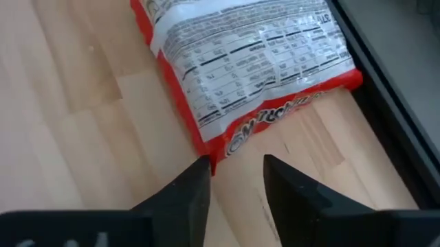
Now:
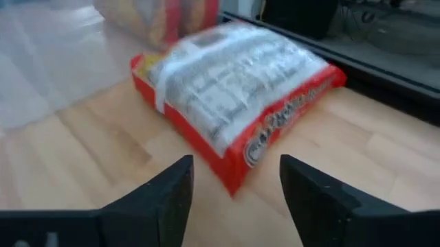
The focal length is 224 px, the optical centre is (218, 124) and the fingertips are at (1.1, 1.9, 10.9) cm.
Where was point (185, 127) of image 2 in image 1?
[176, 88]
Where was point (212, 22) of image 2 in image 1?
out of view
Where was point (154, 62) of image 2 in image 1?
out of view
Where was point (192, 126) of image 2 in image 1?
[184, 94]
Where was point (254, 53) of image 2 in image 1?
[283, 26]
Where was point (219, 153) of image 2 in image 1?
[203, 137]
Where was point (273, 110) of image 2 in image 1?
[271, 107]
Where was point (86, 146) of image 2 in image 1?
[54, 54]
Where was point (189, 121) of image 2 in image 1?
[182, 87]
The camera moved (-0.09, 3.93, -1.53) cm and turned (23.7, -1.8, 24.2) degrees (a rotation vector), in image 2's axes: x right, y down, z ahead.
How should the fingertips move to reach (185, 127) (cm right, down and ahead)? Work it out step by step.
Same point in image 1: (176, 88)
Lens distortion: small
With the camera's turn undone = (176, 88) rotated by (-23.7, 1.8, -24.2) degrees = (190, 199)
Shift in y = 199 - 127 = 72 px
Pixels from centre = 199 - 124 = 75 px
Depth = (focal length * move down - pixels from centre * move ahead) / shift = (224 * 3.93 - 75 * (-1.53)) / 72 = (880.32 - (-114.75)) / 72 = 995.07 / 72 = 13.8 cm
Right of the camera = (x - centre x) * depth / focal length = (185 - 218) * 13.8 / 224 = -2.0 cm
Down from the camera = (y - centre y) * depth / focal length = (127 - 124) * 13.8 / 224 = 0.2 cm
Offset = (right, down, depth) - fingertips = (-2.0, 0.2, 13.8) - (1.1, 1.9, 10.9) = (-3.1, -1.7, 2.9) cm
Is that point where the fingertips would close? no
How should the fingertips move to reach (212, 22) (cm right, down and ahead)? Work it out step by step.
Same point in image 1: out of view, so can't triangulate
Estimated depth ≈ 23.1 cm
Right of the camera = (x - centre x) * depth / focal length = (212 - 218) * 23.1 / 224 = -0.6 cm
Down from the camera = (y - centre y) * depth / focal length = (22 - 124) * 23.1 / 224 = -10.5 cm
Offset = (right, down, depth) - fingertips = (-0.6, -10.5, 23.1) - (1.1, 1.9, 10.9) = (-1.7, -12.4, 12.2) cm
Is that point where the fingertips would close? no
